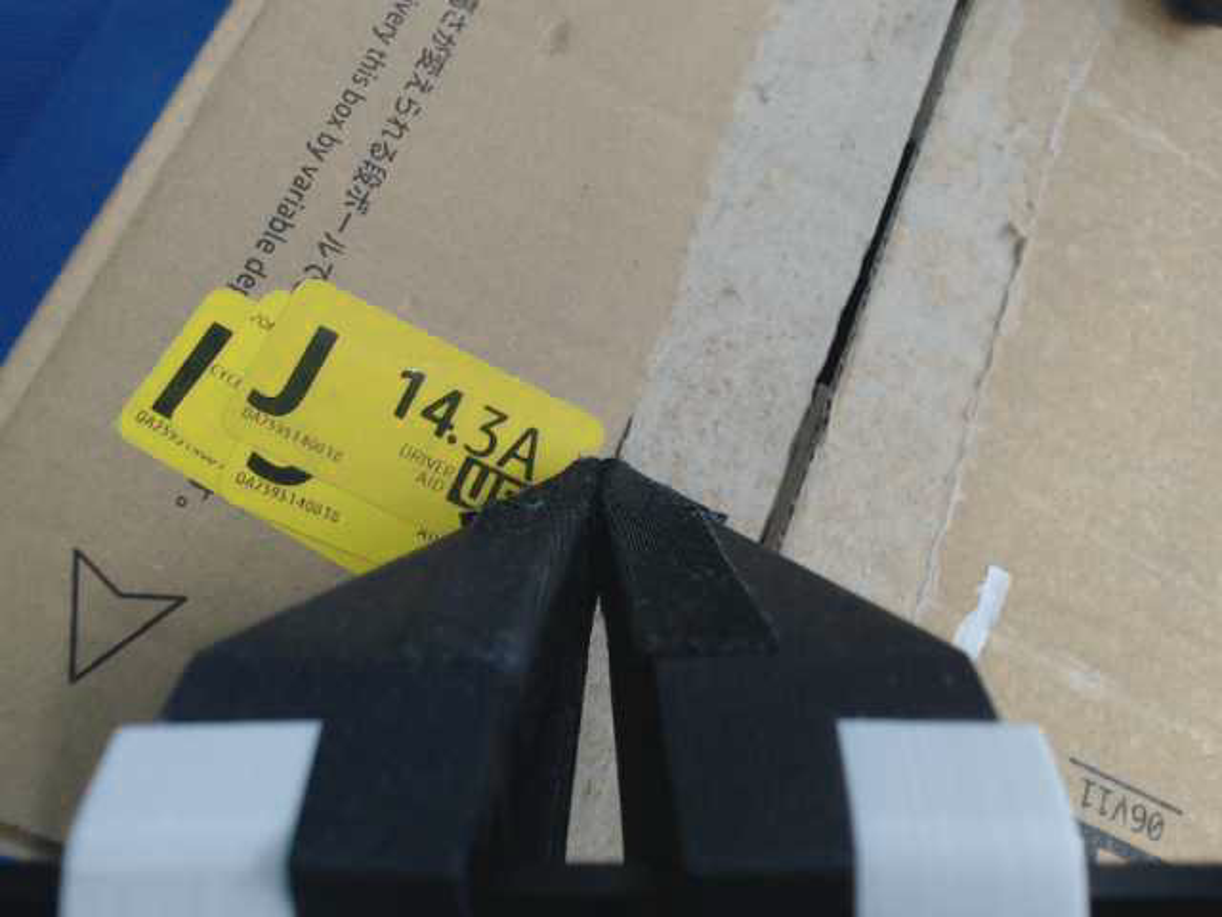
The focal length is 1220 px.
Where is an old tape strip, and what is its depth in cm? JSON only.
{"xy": [793, 270], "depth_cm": 20.6}
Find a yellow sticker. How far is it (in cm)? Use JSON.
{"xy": [365, 430], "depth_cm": 17.9}
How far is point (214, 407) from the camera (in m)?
0.174
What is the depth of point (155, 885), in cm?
6.2
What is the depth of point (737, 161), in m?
0.208
